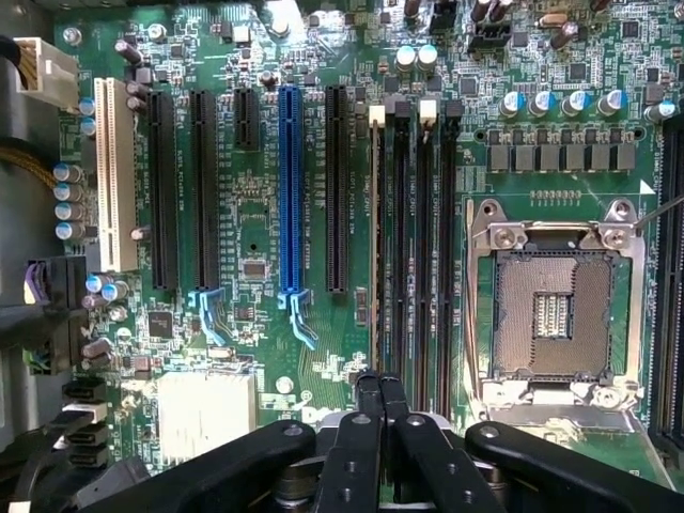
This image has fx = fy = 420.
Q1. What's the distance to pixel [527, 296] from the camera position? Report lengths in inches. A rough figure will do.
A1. ~7in

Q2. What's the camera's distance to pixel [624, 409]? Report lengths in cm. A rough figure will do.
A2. ~18cm

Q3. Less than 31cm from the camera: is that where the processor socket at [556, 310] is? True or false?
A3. true

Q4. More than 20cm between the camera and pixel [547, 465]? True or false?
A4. false

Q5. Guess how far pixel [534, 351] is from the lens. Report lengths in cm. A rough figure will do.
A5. ~19cm

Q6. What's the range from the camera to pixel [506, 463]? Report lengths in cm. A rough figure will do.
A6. ~9cm

